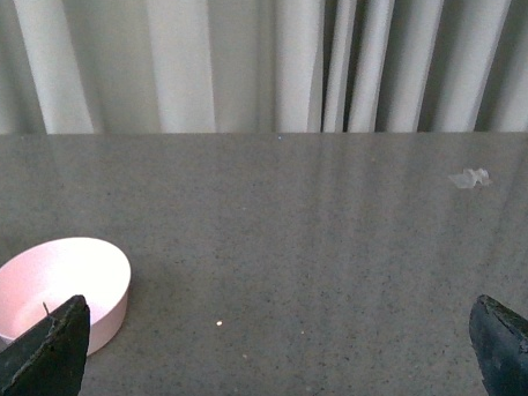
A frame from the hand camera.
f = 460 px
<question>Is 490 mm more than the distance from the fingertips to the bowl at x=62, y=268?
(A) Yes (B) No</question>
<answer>A</answer>
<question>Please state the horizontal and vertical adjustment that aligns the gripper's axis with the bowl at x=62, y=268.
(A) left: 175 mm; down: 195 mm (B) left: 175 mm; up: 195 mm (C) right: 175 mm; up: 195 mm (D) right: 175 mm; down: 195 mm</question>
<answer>A</answer>
